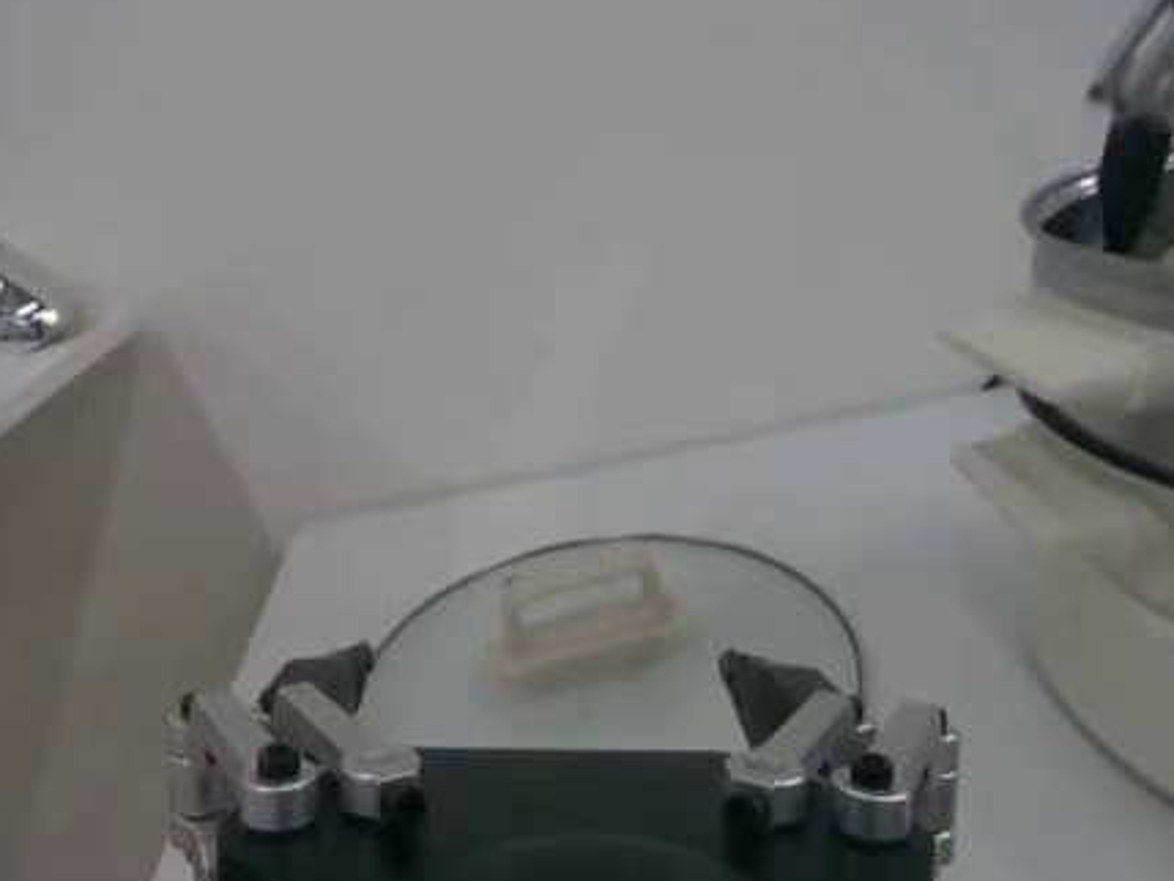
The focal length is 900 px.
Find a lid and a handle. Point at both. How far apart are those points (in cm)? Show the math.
Lid: at (556, 655), depth ≈ 47.8 cm
Handle: at (1079, 357), depth ≈ 29.0 cm
Gap in the image plane ≈ 21.4 cm
Depth gap = 47.8 - 29.0 = 18.8 cm
Straight-line distance = √(gap in the image plane² + depth gap²) = √(21.4² + 18.8²) = 28.5 cm
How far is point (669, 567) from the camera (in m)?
0.58
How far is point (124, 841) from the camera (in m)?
0.89
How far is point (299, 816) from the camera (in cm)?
14.5
